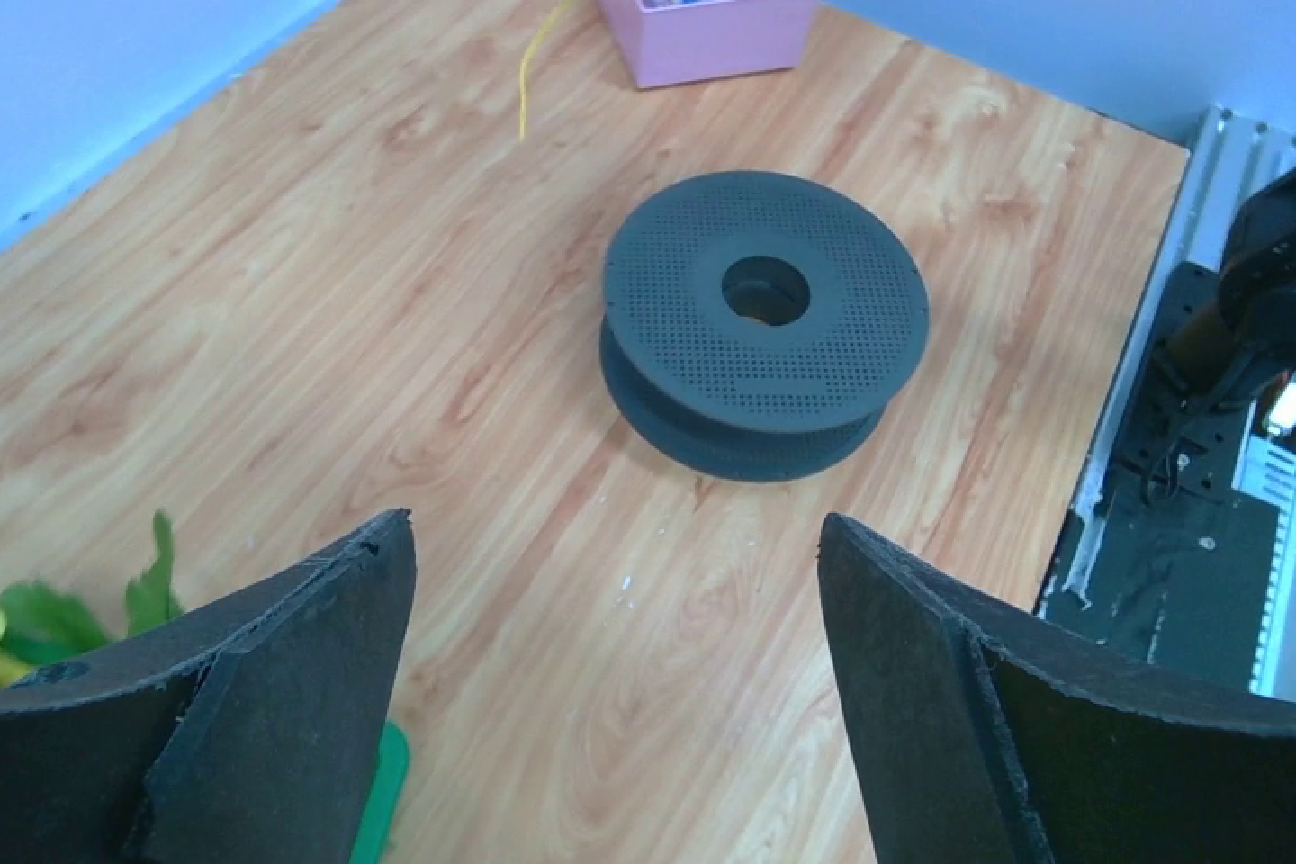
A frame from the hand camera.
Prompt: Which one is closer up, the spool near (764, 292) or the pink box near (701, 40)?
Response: spool

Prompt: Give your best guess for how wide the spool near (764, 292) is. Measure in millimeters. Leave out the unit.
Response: 190

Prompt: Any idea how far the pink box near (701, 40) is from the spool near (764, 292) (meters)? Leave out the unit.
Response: 0.249

